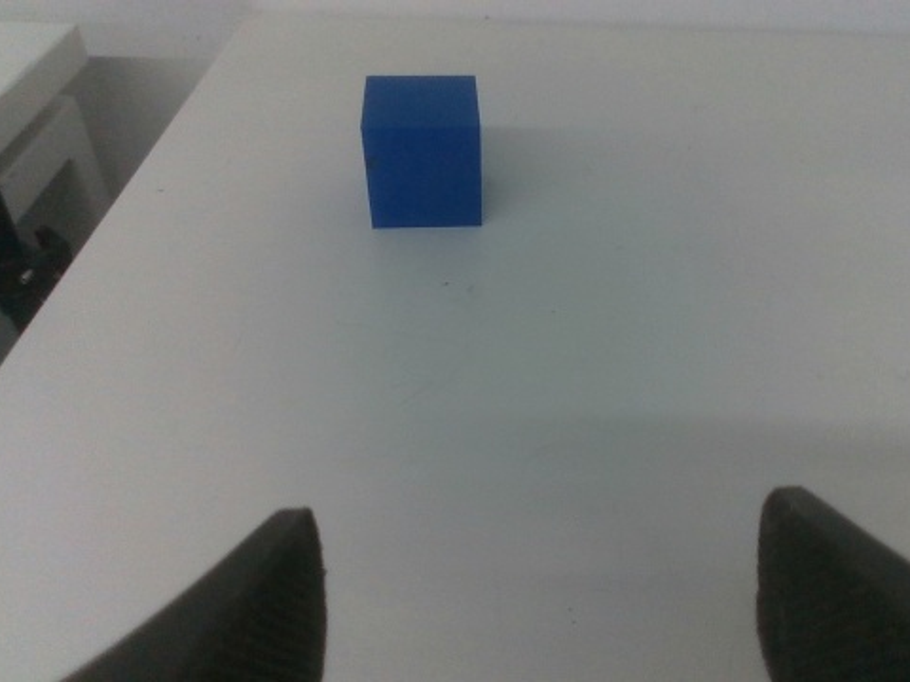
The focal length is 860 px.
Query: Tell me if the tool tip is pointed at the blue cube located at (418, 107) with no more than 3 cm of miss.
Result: No.
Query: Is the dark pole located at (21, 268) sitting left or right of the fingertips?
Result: Left.
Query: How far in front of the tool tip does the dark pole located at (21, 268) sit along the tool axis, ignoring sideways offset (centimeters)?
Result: 34.4 cm.
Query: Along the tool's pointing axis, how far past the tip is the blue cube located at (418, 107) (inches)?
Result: 11.3 in.
